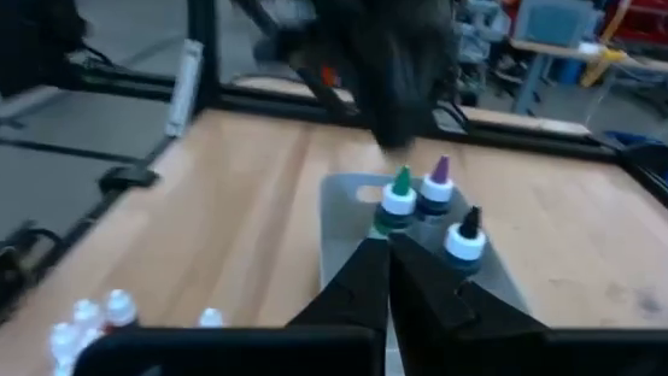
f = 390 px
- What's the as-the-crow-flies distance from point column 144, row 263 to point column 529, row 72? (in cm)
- 253.9 cm
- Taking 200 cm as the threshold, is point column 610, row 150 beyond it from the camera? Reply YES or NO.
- NO
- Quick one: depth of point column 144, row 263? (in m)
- 0.362 m
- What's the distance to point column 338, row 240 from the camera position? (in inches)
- 15.5 in
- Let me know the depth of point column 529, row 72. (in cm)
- 233.9 cm
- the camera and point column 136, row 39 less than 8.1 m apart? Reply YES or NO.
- YES
